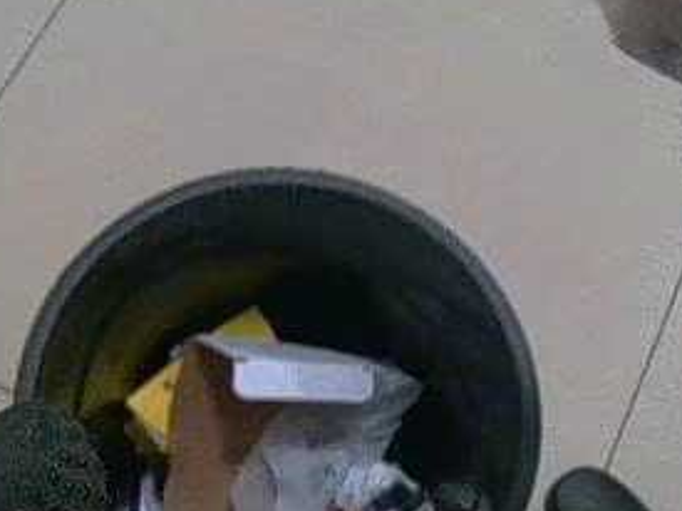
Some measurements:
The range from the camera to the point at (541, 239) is 31.3 inches.
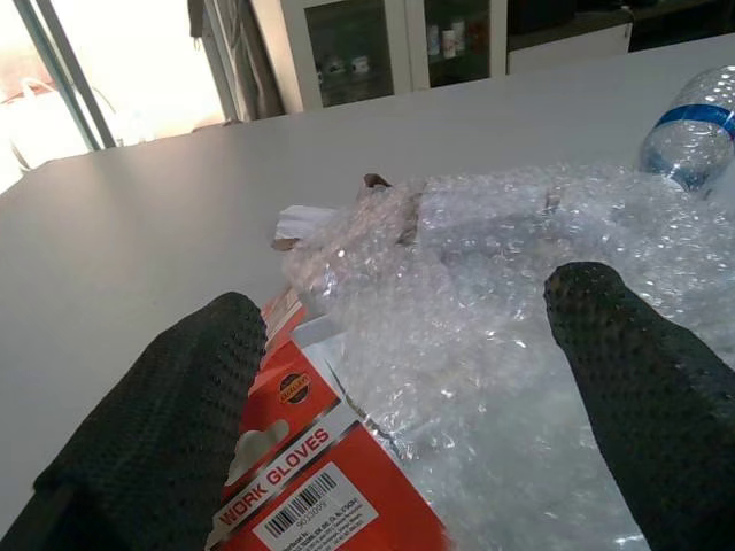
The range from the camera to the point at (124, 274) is 11.8 inches.
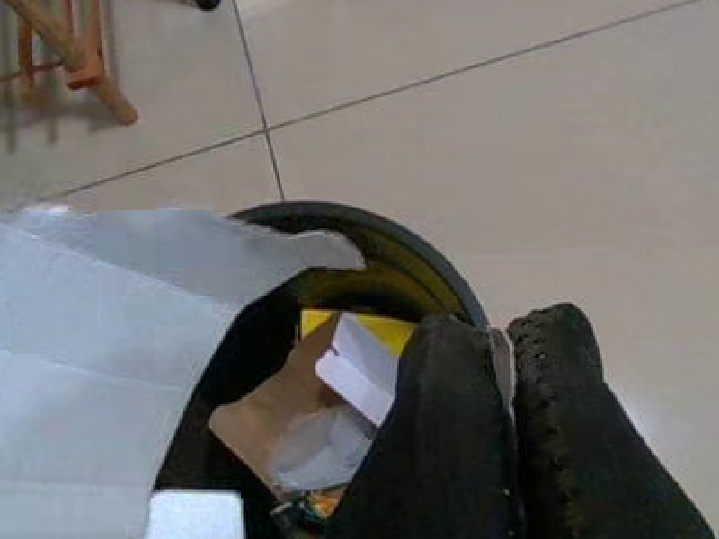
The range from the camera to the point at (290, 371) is 22.3 inches.
